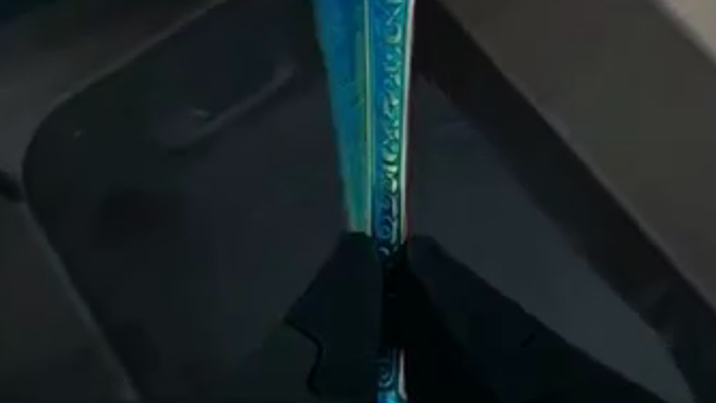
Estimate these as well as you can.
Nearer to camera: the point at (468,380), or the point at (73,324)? point at (468,380)
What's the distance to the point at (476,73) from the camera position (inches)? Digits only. 7.3
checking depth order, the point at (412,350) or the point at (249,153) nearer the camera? point at (412,350)
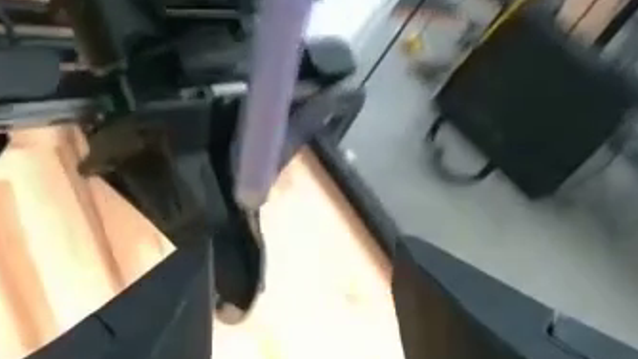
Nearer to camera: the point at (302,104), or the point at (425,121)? point at (302,104)
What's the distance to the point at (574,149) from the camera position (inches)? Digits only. 92.8
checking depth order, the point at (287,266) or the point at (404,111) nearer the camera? point at (287,266)
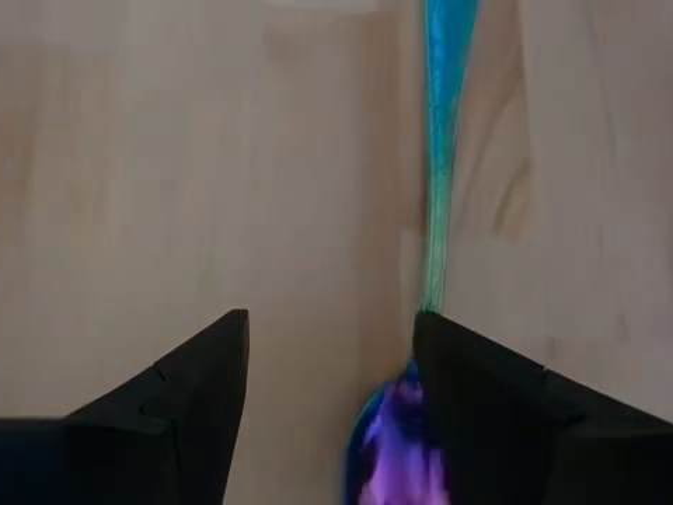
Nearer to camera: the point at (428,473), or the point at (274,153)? point at (428,473)
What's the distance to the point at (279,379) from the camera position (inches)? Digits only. 5.4
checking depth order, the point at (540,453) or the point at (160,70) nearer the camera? point at (540,453)
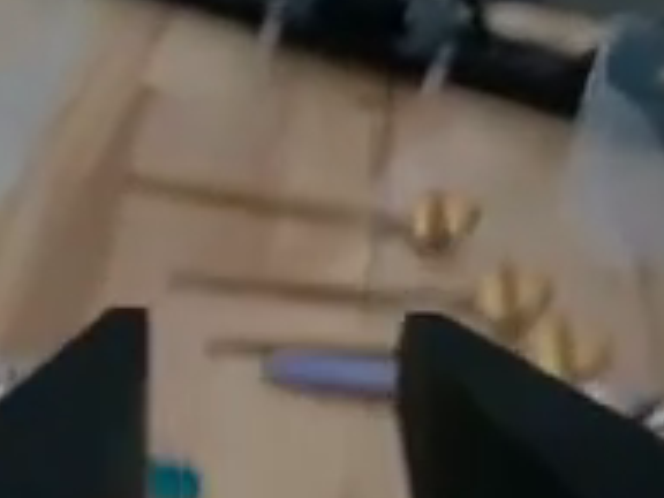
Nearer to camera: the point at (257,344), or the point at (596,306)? point at (257,344)
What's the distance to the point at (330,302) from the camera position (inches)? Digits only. 19.8
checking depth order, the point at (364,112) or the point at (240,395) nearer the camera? point at (240,395)
